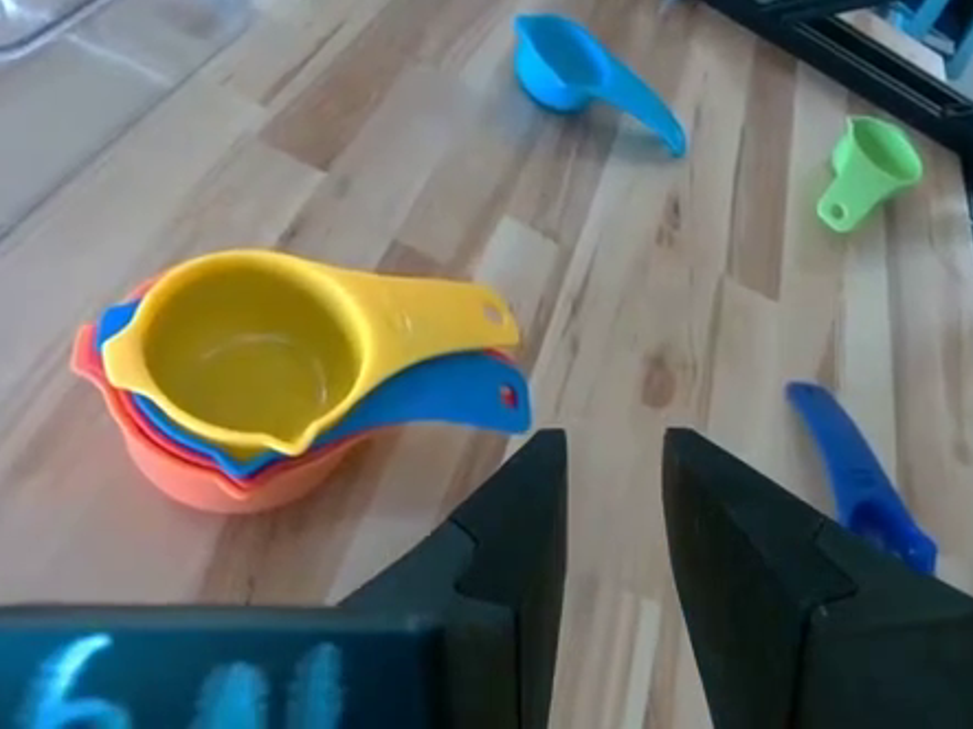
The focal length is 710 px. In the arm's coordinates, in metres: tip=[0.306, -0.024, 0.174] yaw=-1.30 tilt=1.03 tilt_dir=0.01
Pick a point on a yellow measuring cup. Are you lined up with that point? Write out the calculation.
Yellow measuring cup: at (269, 334)
Going straight down, the gripper lands at: (380, 684)
Error right in the image ≈ -0.065 m
Error up in the image ≈ 0.107 m
Image right, in the arm's axes = (cos(yaw), sin(yaw)) = (cos(-1.30), sin(-1.30)) = (0.267, -0.964)
Image up, in the arm's axes = (-sin(yaw), cos(yaw)) = (0.964, 0.267)
Move = error right × image right + error up × image up = -0.065 × (0.267, -0.964) + 0.107 × (0.964, 0.267) = (0.086, 0.091) m
Target = tip + move = (0.306, -0.024) + (0.086, 0.091) = (0.392, 0.067) m
Distance to move = √(0.086² + 0.091²) = 0.125 m
Lined up (within 0.02 m)? 0.125 ≥ 0.02, so no
